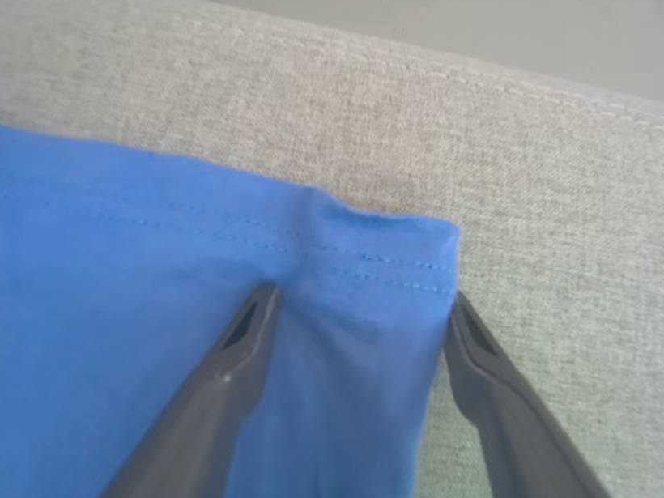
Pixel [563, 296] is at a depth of 121 millimeters.
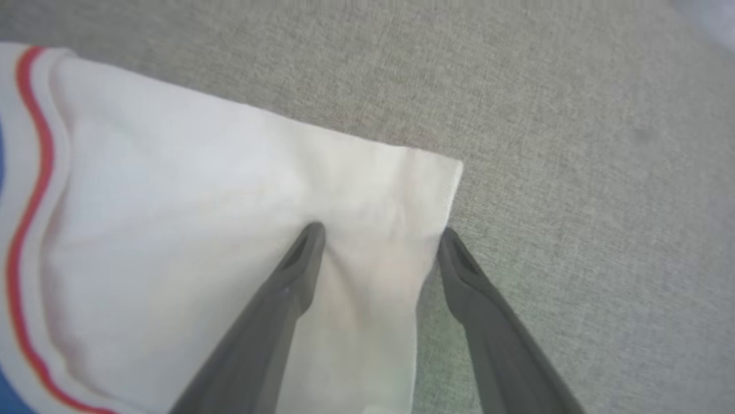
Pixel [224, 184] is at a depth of 87 millimeters.
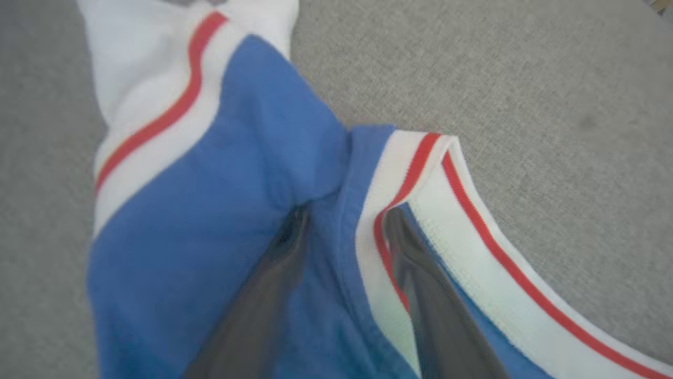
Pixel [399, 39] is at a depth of 101 millimeters.
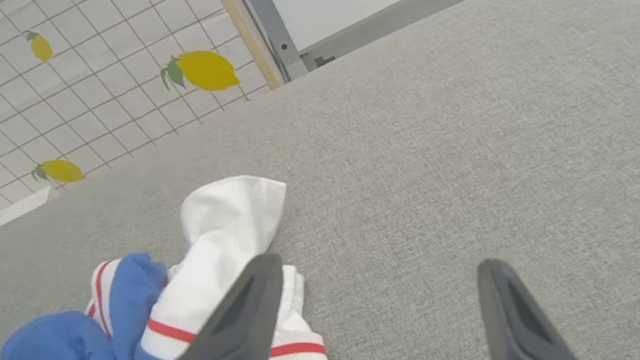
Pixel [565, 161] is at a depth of 256 millimeters.
